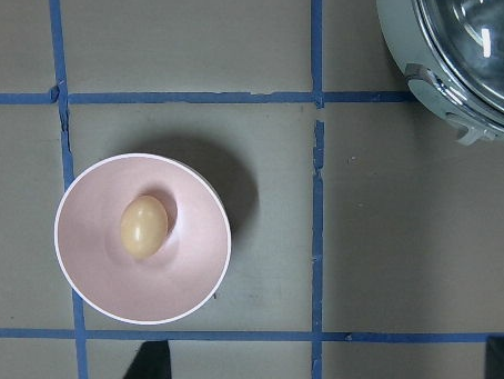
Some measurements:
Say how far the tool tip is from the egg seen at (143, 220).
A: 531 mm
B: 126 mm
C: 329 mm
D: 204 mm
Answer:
C: 329 mm
